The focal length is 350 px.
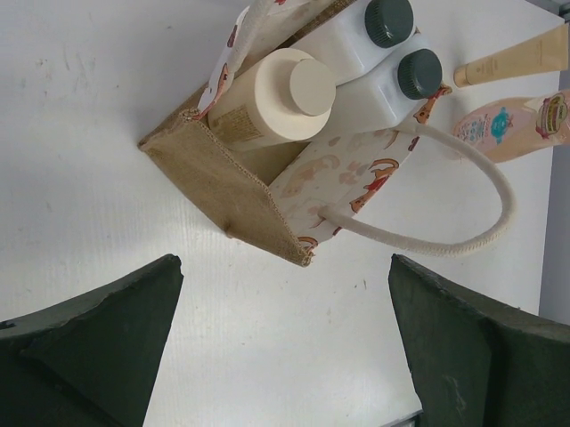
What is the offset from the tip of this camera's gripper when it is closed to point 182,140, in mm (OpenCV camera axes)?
(-72, -71, 92)

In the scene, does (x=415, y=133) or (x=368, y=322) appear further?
(x=368, y=322)

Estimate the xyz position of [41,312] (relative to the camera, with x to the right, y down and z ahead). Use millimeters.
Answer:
(-60, 23, 85)

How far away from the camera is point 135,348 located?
10.4 cm

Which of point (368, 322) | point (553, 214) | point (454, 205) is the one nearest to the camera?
point (368, 322)

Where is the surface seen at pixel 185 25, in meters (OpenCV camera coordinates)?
(-0.099, -0.191, 0.344)

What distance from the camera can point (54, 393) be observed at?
0.069m

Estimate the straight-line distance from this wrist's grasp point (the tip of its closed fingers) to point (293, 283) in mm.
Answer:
289

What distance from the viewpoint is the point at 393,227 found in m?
0.505

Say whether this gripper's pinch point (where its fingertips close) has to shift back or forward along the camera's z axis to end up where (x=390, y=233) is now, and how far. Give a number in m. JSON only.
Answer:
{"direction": "forward", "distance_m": 0.095}

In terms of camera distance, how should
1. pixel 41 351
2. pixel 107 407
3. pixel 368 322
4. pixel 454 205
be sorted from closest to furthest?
pixel 41 351
pixel 107 407
pixel 368 322
pixel 454 205

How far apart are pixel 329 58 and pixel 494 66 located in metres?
0.361

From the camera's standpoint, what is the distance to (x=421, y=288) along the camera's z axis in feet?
0.363

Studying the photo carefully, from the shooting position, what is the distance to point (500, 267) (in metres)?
0.647

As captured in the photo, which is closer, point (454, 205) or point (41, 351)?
point (41, 351)

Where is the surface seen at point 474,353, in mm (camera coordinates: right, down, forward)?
(44, 32, 80)

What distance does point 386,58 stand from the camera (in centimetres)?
26.2

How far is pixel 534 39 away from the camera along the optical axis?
17.46 inches

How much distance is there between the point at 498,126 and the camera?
480 mm

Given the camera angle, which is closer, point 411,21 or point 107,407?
point 107,407

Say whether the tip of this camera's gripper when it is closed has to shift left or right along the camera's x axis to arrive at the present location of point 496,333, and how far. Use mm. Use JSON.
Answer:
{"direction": "right", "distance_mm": 44}

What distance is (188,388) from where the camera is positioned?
37.9cm

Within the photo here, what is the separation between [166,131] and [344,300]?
330 mm

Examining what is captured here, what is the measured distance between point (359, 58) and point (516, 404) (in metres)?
0.238

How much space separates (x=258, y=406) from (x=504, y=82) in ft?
2.137

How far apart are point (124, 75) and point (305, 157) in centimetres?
19.8

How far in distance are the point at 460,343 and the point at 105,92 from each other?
0.343 metres
